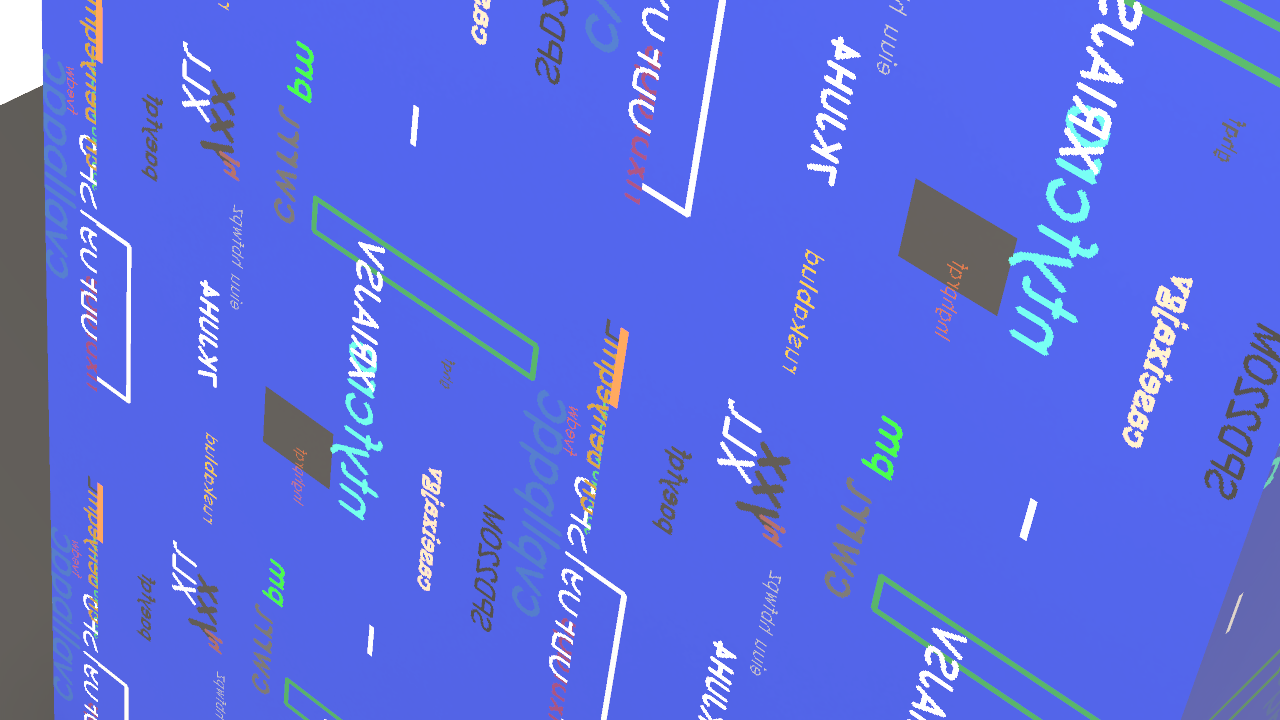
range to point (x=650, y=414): 35.7 centimetres
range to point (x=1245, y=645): 32.7 centimetres
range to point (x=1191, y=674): 31.7 centimetres
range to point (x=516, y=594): 39.3 centimetres
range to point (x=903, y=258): 31.7 centimetres
